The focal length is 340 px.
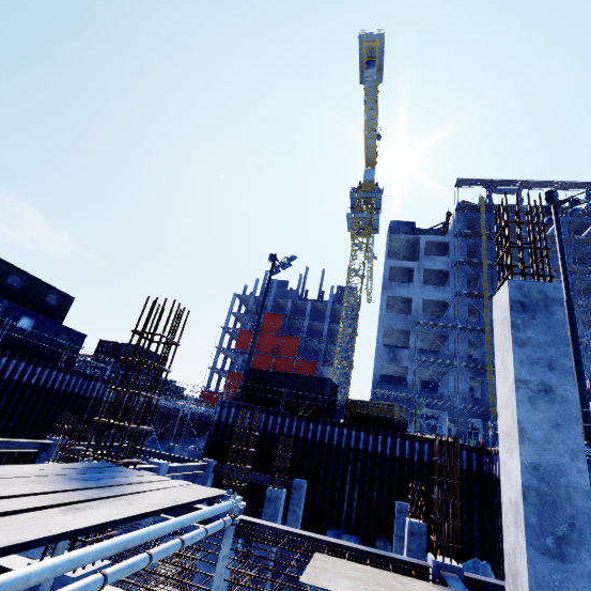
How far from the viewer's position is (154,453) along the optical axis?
19454 mm

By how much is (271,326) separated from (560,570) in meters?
62.4

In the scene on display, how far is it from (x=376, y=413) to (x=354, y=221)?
142ft

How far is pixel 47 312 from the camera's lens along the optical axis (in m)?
24.5

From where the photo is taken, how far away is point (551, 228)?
4119cm

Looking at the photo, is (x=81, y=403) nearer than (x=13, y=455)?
No

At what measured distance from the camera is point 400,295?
39.4 metres

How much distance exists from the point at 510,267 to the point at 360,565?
582 centimetres

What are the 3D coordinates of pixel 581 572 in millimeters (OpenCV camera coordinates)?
(2551, 2457, 2994)

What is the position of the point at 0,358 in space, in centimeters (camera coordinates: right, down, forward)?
(-1413, 301, 1719)

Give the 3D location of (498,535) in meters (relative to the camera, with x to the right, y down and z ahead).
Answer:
(9.44, 11.12, 15.73)

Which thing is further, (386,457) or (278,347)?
(278,347)

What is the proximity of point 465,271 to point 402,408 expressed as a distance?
951 inches

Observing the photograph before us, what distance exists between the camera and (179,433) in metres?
40.8

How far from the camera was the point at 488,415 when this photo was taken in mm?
32641

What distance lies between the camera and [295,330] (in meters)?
70.3

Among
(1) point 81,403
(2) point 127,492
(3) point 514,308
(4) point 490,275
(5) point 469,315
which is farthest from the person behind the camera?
(5) point 469,315

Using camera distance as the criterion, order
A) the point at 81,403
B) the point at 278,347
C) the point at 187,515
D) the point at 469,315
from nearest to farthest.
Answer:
the point at 187,515 < the point at 81,403 < the point at 469,315 < the point at 278,347

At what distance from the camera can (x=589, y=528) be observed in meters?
3.10

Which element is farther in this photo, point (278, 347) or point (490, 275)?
point (278, 347)

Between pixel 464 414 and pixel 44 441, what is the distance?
1302 inches

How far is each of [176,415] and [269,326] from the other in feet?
90.5

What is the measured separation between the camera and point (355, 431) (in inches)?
783
